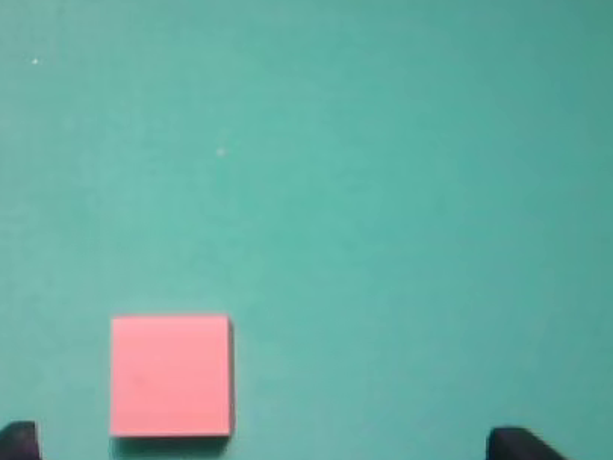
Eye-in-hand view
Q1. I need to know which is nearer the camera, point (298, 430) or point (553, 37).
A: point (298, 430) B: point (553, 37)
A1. A

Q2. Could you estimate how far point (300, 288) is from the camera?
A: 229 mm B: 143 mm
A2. A

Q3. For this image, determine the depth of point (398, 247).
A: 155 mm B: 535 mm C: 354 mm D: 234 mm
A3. D

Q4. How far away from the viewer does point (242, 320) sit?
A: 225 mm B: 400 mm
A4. A

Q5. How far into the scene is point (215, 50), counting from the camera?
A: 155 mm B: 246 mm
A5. B

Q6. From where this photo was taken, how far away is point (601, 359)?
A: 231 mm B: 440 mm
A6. A

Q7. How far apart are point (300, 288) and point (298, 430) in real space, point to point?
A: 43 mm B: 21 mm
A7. A

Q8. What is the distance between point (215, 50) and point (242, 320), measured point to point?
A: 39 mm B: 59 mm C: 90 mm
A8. C

